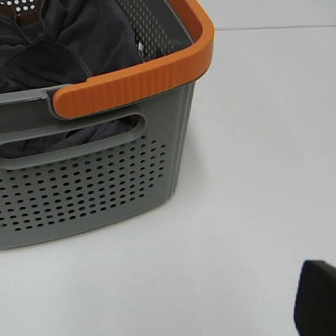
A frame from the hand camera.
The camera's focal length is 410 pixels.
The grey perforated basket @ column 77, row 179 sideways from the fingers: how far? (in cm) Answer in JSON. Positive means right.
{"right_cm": -4.5}

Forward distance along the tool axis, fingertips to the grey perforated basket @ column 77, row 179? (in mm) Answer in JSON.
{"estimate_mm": 234}

